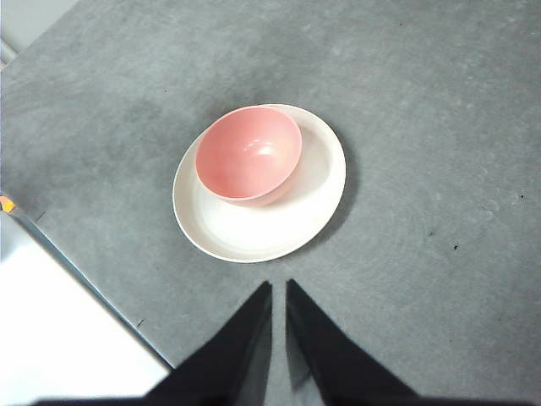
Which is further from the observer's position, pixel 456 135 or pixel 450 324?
pixel 456 135

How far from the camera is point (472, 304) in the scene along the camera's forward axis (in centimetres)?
34.3

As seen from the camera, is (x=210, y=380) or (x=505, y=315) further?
(x=505, y=315)

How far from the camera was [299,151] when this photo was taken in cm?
40.0

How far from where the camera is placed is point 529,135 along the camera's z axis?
401 millimetres

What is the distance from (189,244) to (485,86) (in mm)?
386

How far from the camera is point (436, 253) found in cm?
36.9

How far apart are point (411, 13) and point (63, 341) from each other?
1.941 ft

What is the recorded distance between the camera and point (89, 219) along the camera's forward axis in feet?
1.605

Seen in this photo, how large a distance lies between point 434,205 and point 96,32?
631 millimetres

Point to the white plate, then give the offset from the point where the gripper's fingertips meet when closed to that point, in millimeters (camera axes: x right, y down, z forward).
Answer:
(312, 186), offset (38, -47, 302)

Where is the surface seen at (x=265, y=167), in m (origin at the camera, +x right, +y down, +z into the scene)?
(-0.014, -0.041, 0.443)

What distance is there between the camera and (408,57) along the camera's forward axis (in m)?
0.485

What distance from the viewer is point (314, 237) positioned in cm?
40.5

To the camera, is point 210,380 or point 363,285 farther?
point 363,285

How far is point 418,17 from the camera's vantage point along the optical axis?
1.678ft

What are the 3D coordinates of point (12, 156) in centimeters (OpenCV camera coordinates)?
(-40.0, -6.8, 57.6)

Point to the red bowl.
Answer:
(248, 154)

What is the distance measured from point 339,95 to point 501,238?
248mm
